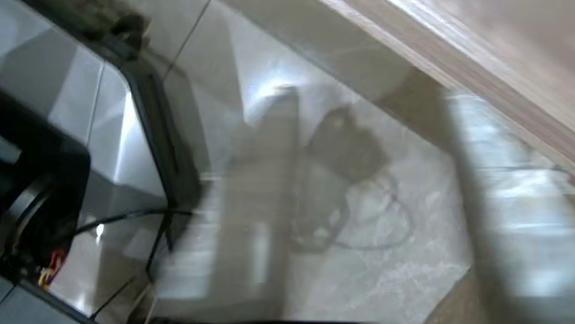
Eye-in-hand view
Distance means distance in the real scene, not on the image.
* **Distance (the spot at pixel (208, 33), the spot at pixel (297, 24)):** 13.0 centimetres
* **pixel of the pale marble floor tiles:** (377, 271)
* **depth reading for the spot at pixel (391, 300):** 77.5 centimetres
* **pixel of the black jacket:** not in the image
